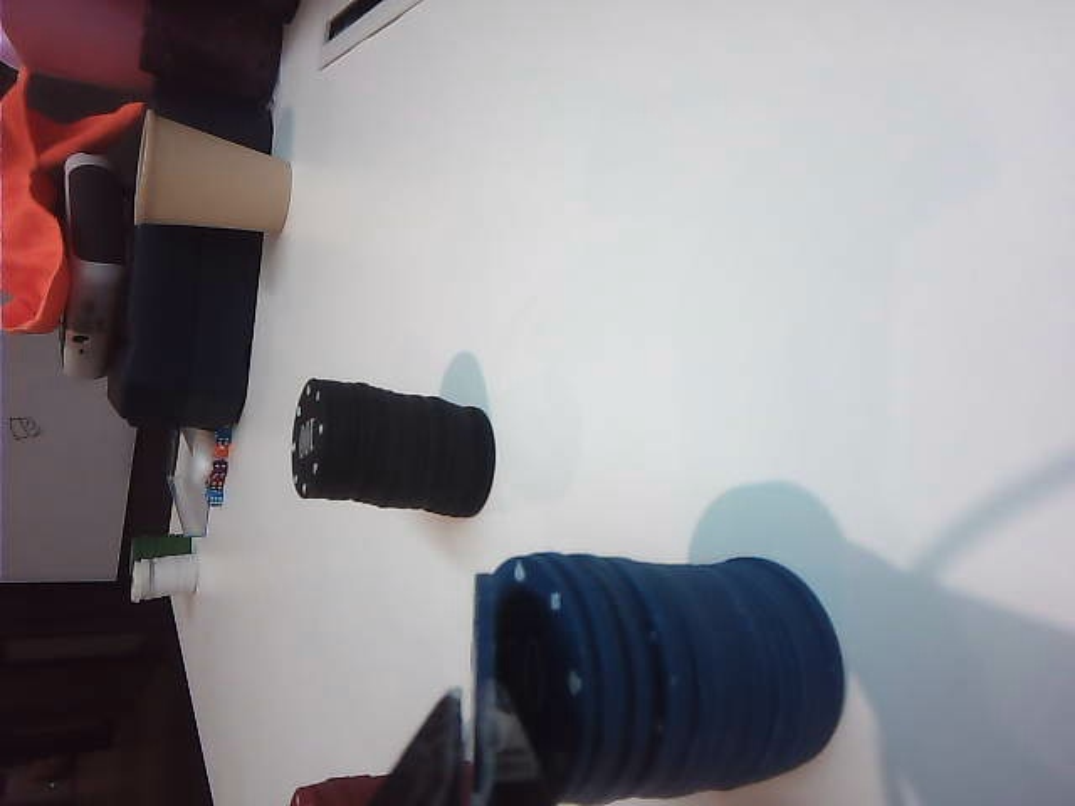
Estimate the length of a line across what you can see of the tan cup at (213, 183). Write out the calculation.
Actual size ≈ 6.0 cm
Edges: (209, 226), (218, 138)
Size in the image = √((218 - 209)² + (226 - 138)²) = 88 px
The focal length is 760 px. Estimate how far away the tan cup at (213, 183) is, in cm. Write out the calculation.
Depth = focal length · actual size / size in the image = 760 · 6.0 / 88 = 51.8 cm
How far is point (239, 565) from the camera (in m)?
0.583
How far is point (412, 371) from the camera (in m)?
0.324
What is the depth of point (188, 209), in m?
0.518
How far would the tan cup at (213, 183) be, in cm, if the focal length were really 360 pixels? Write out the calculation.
Depth = focal length · actual size / size in the image = 360 · 6.0 / 88 = 24.5 cm
